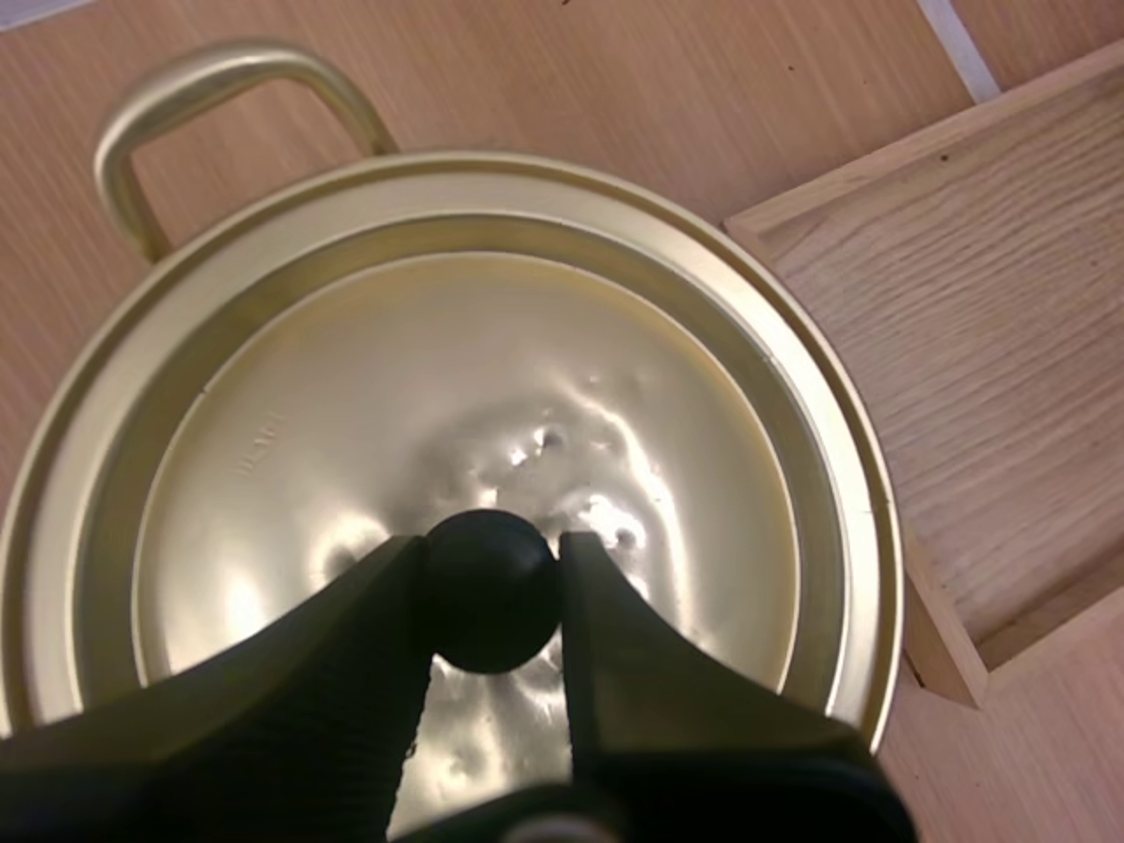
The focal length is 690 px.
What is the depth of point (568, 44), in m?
0.227
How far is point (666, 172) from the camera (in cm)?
22.8
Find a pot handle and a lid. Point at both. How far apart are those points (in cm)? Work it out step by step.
Pot handle: at (201, 79), depth ≈ 11.6 cm
Lid: at (415, 341), depth ≈ 14.0 cm
Difference in the image plane ≈ 5.2 cm
Depth difference = 14.0 − 11.6 = 2.4 cm
Straight-line distance = √(difference in the image plane² + depth difference²) = √(5.2² + 2.4²) = 5.7 cm
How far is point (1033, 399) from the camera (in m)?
0.230
